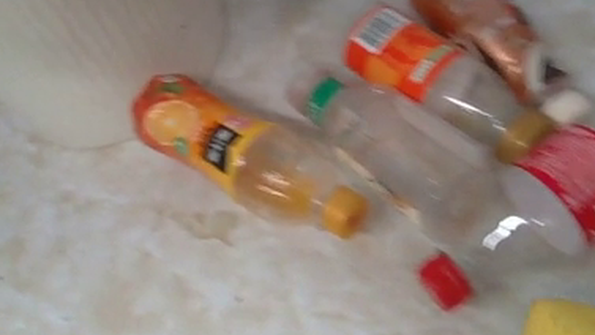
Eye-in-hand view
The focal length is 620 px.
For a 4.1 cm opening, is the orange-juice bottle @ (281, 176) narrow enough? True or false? False
